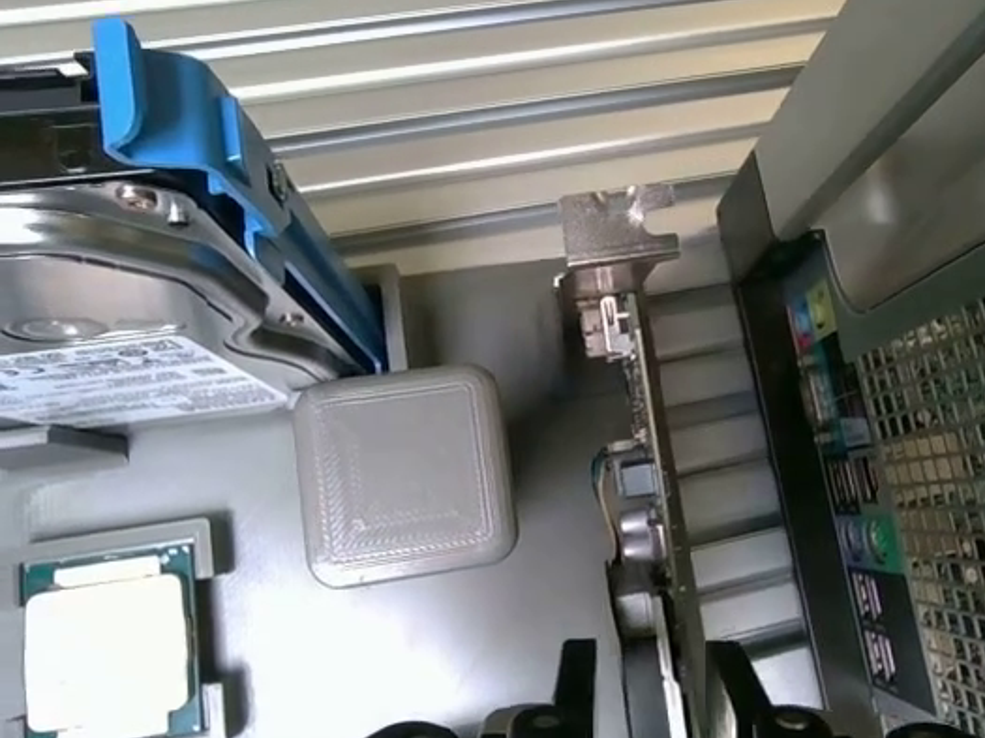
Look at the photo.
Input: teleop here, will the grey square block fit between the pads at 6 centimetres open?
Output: Yes.
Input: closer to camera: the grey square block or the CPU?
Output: The nearer one is the grey square block.
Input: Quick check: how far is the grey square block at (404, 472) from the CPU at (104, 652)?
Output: The distance is about 16.7 centimetres.
